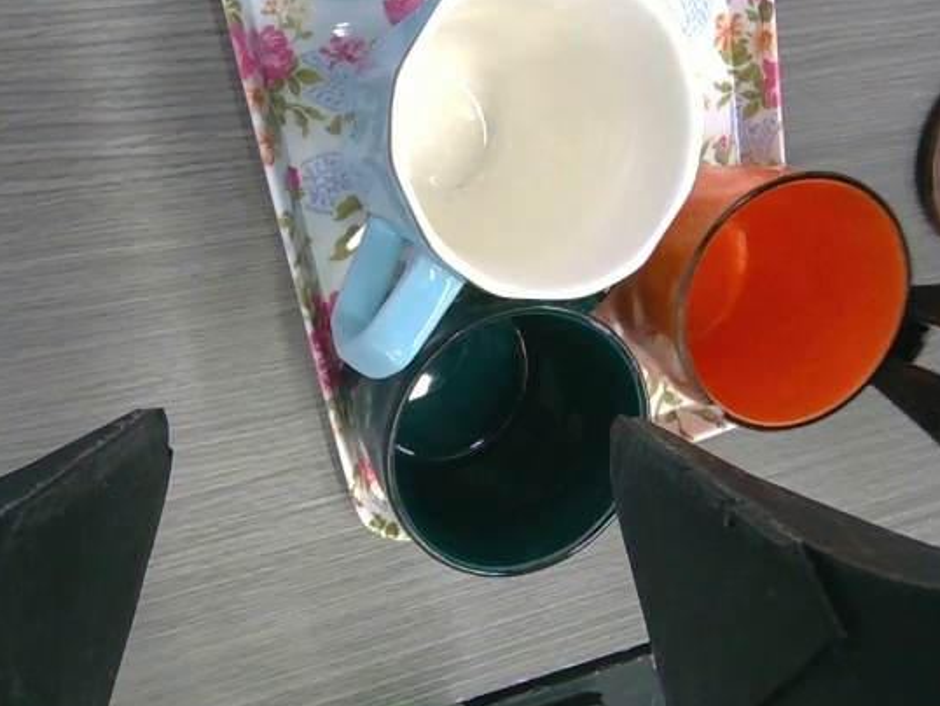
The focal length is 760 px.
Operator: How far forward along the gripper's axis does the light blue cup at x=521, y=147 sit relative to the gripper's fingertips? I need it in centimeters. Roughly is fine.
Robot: 13 centimeters.
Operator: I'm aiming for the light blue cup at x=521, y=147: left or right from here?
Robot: Right.
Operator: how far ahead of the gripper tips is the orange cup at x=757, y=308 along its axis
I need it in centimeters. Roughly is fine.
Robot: 11 centimeters.
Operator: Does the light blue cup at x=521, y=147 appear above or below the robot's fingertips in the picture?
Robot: Above.
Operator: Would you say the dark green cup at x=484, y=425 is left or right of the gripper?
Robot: Right.
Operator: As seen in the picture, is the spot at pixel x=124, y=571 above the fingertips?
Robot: No.
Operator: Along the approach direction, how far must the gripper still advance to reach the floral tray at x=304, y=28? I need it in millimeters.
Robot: 173 millimeters.
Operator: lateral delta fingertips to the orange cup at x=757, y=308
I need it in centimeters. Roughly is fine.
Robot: 14 centimeters right.
